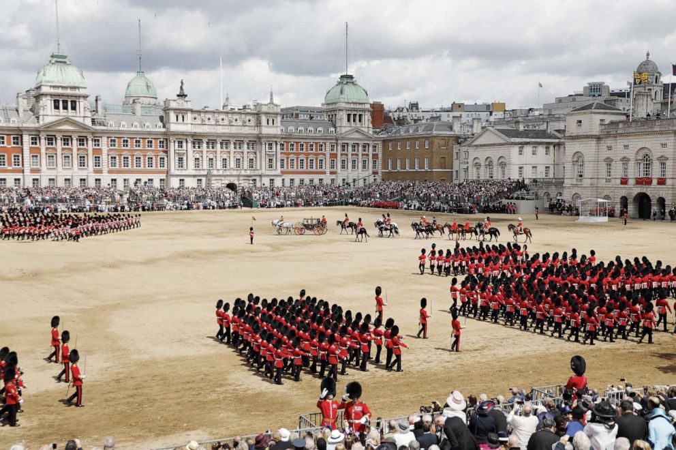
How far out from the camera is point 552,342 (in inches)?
822

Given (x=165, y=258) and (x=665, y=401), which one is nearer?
(x=665, y=401)

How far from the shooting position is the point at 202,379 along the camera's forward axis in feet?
55.2

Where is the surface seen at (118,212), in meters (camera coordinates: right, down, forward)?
(-24.66, -1.42, 73.06)

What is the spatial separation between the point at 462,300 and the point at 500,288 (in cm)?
144

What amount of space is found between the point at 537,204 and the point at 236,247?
142 ft

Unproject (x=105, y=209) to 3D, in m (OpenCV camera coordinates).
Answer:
(-27.00, -1.78, 75.31)

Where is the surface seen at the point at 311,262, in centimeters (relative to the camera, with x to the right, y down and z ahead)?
(-151, 209, 3647)

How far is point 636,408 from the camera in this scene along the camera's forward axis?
406 inches

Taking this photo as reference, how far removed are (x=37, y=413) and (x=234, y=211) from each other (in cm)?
6537

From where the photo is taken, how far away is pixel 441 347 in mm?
20062

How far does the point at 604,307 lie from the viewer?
20.9 metres

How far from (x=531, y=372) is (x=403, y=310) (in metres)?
7.94

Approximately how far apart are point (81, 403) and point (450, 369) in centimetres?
937

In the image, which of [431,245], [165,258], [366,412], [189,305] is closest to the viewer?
[366,412]

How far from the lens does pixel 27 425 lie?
544 inches

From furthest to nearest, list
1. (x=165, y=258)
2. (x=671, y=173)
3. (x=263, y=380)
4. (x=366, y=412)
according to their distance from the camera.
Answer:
(x=671, y=173) > (x=165, y=258) > (x=263, y=380) > (x=366, y=412)

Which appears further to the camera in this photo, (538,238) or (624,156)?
(624,156)

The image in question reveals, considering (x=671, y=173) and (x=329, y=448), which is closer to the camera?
(x=329, y=448)

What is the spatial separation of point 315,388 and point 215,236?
34.8 meters

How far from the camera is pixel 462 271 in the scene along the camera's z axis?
32250 mm

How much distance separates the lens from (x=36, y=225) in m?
47.4

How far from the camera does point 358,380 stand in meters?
17.0
